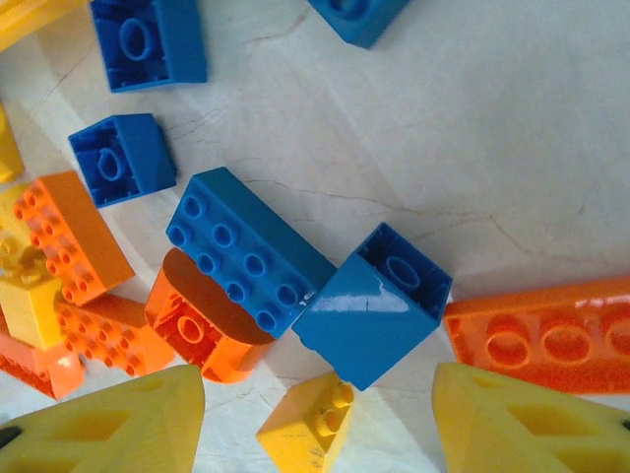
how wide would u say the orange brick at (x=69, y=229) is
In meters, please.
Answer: 0.03
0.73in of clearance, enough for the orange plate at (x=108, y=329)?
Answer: No.
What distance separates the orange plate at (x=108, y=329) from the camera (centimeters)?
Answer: 20
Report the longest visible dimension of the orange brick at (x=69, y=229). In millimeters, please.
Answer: 63
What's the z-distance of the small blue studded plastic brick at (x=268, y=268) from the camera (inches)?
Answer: 5
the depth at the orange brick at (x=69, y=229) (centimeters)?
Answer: 19
